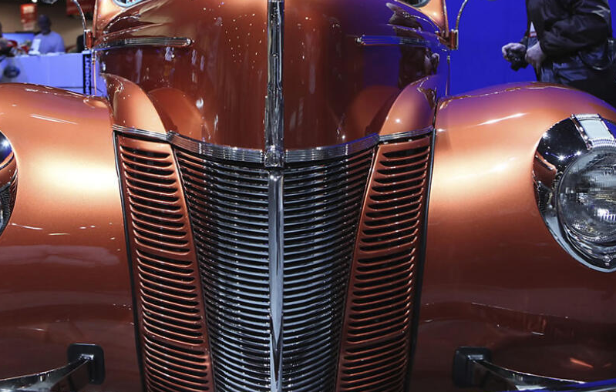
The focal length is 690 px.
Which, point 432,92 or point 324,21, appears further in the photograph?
point 432,92

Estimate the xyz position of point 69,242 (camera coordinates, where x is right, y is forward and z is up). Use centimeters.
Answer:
(-48, 138, -9)

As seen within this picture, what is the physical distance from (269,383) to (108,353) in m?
0.34

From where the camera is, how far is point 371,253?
144cm

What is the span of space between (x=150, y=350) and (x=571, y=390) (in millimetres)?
814

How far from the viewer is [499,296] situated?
1455mm

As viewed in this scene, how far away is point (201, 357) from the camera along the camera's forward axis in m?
1.44

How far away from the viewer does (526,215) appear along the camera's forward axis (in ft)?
4.79

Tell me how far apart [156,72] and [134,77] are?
9 cm

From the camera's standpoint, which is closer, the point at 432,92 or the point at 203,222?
the point at 203,222

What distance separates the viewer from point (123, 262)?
140 cm

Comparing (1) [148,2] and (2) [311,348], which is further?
(1) [148,2]

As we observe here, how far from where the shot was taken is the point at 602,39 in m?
2.91

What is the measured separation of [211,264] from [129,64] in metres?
0.55

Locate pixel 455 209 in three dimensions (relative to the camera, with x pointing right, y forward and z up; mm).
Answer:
(310, 1480, -27)

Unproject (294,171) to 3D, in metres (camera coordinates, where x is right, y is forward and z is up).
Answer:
(-0.03, 1.35, 0.05)

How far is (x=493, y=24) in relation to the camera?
240 inches

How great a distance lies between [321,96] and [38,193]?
24.2 inches

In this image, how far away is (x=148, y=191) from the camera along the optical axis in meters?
1.43

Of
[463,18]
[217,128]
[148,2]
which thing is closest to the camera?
[217,128]

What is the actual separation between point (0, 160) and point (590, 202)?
1.22 meters

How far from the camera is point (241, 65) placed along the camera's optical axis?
1372 millimetres

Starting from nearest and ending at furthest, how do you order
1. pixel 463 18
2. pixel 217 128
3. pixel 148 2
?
pixel 217 128 < pixel 148 2 < pixel 463 18
